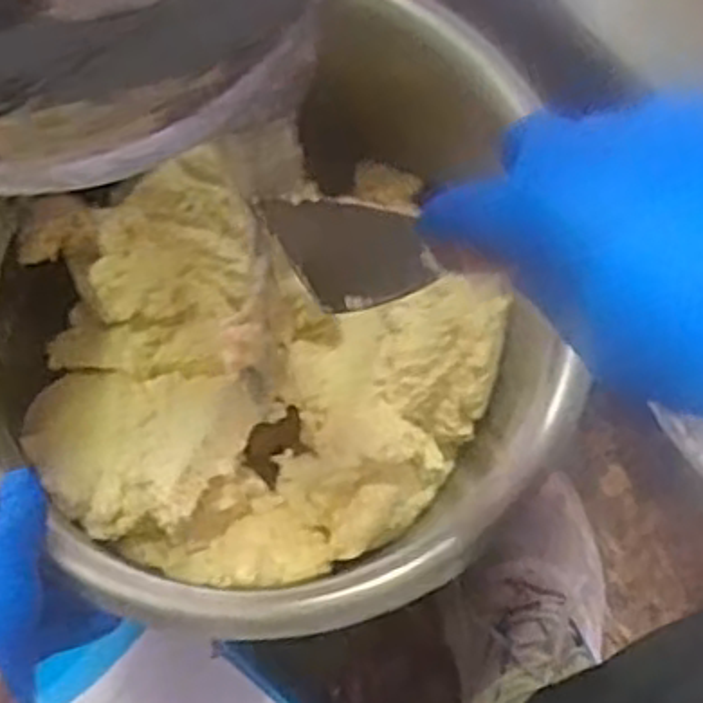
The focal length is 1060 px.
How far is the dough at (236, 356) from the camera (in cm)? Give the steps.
Opposite edges: (48, 359), (501, 359)
Physical span: about 28.6 cm
Span in pixels = 501 - 48 = 453 px
Depth = focal length * physical span / span in pixels = 1060 * 28.6 / 453 = 66.9 cm
